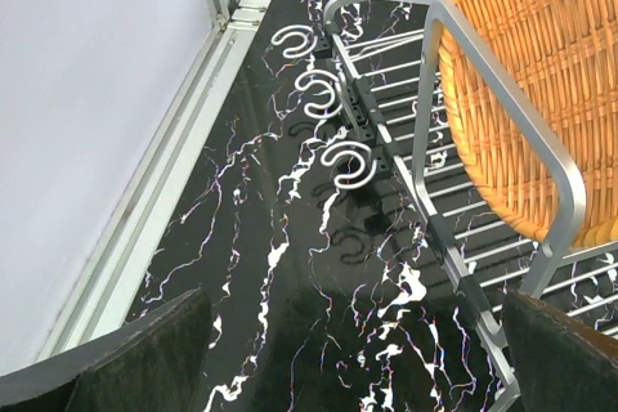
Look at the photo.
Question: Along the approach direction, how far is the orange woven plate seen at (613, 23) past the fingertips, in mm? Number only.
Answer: 107

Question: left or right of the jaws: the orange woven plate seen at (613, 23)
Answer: right

